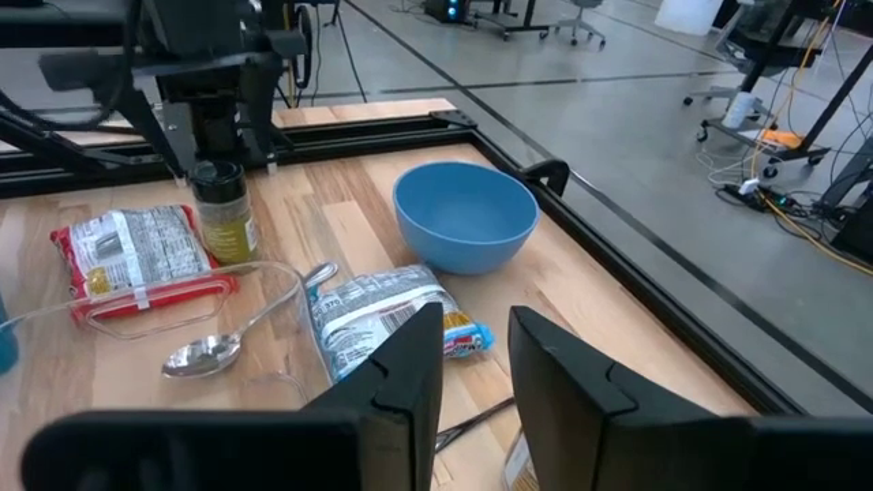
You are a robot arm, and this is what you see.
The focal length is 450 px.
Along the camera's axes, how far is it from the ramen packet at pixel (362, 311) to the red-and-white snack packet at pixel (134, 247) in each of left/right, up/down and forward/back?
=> 8.2 in to the left, 2.0 in up, 1.3 in forward
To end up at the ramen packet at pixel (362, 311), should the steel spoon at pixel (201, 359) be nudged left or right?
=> right
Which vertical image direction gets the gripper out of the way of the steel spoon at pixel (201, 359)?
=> up
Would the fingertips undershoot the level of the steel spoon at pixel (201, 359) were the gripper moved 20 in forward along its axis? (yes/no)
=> no
